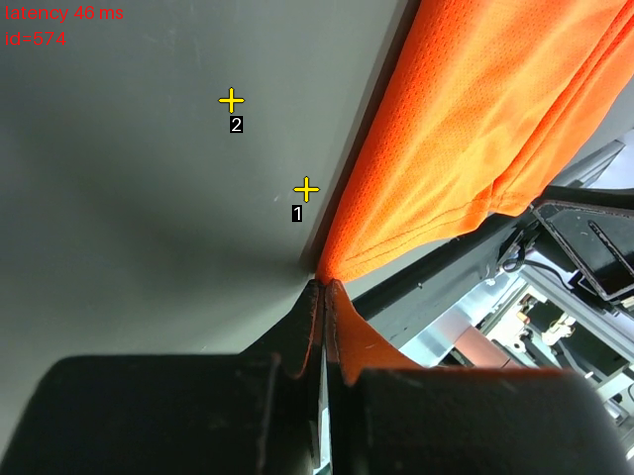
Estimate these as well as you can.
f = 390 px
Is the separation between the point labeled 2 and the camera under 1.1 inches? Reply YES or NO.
NO.
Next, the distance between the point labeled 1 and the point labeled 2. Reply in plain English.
Somewhere around 1.6 inches.
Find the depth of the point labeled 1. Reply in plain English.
Looks like 4.3 inches.
